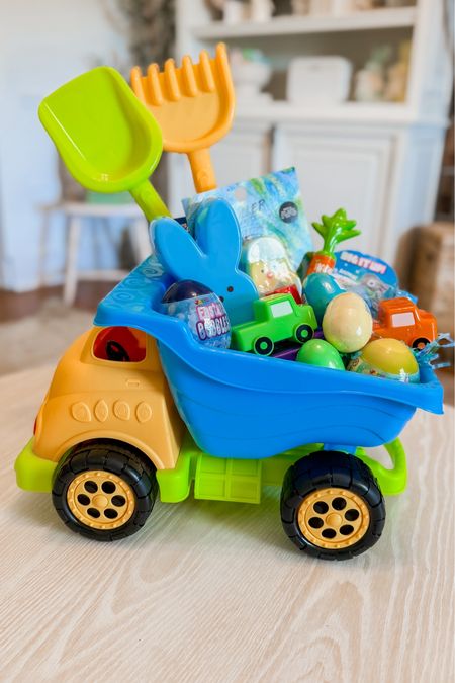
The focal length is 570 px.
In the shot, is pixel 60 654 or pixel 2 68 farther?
pixel 2 68

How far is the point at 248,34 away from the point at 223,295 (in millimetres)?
1344

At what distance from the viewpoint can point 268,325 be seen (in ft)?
1.53

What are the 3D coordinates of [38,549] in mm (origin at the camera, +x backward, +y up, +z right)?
(-457, -166, -150)

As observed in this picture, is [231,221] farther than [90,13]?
No

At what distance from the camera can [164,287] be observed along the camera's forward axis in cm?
50

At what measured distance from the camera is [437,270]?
140cm

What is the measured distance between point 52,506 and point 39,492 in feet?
0.05

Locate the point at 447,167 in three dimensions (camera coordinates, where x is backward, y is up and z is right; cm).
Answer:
(-164, 50, 63)

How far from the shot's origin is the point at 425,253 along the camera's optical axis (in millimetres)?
1489

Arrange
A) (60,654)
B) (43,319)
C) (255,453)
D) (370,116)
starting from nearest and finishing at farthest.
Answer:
1. (60,654)
2. (255,453)
3. (370,116)
4. (43,319)

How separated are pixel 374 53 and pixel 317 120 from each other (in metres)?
0.24

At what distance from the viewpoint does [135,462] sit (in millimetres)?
459

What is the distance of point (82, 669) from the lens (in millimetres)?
358

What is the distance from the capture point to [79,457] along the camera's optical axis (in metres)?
0.46

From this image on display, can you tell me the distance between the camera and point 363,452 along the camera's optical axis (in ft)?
1.75

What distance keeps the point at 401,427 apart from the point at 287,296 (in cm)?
14

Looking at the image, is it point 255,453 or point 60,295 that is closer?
point 255,453

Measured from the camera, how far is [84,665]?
360mm

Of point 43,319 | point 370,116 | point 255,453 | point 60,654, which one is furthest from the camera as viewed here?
point 43,319

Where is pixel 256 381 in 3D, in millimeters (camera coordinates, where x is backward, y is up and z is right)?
(-427, -30, 21)

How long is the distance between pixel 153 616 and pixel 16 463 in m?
0.18

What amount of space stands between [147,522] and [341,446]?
179 mm
